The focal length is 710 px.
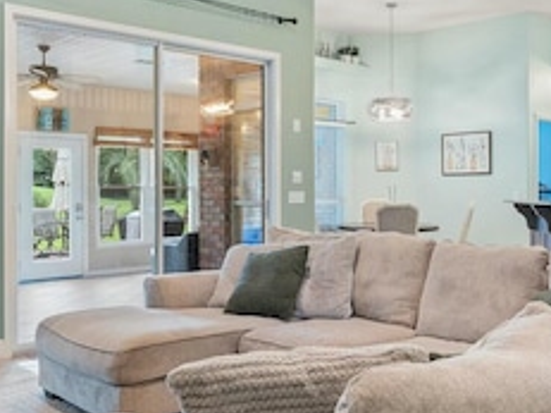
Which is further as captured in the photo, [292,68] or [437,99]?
[437,99]

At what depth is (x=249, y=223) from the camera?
6471mm

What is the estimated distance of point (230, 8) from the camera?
19.6 ft

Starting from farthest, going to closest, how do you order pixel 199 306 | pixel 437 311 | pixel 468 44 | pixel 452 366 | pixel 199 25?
pixel 468 44
pixel 199 25
pixel 199 306
pixel 437 311
pixel 452 366

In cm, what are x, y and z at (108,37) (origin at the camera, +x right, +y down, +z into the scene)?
(-122, -127, 538)

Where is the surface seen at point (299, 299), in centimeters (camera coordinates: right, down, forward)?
(14, 49, 376)

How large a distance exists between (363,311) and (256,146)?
306cm

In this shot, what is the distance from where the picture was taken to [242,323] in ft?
11.7

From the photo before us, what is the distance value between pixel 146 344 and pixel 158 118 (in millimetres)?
2814

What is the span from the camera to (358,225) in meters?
7.93

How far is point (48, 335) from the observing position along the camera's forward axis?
3.67 meters

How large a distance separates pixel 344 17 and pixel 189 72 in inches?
107

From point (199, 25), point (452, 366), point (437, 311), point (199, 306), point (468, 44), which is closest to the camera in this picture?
point (452, 366)

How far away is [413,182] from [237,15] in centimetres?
410

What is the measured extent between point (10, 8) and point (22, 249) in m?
4.72

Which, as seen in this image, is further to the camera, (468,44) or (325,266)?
(468,44)

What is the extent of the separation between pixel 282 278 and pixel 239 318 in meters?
0.31

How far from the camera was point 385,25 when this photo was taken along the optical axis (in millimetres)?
8764

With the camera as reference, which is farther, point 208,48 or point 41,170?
point 41,170

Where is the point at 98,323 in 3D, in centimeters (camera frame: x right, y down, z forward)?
(-84, 57, 353)

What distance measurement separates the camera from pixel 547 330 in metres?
1.45

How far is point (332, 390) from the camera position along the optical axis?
1.24 meters

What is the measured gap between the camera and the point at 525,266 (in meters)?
3.07
